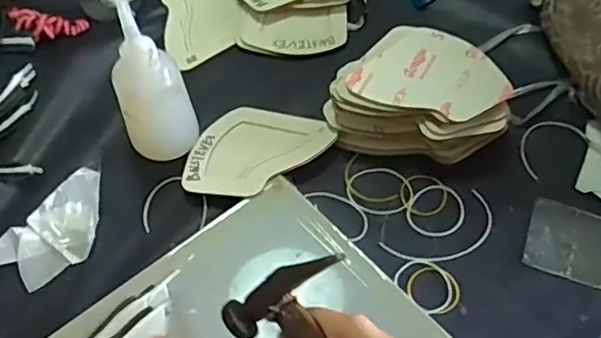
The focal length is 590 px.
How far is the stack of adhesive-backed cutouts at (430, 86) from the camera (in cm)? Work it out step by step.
Edges: (329, 93), (513, 93)
Physical size ~ 17.9 cm
Size in the image = 513 - 329 = 184 px
Depth = focal length * physical size / size in the image = 590 * 17.9 / 184 = 57.4 cm
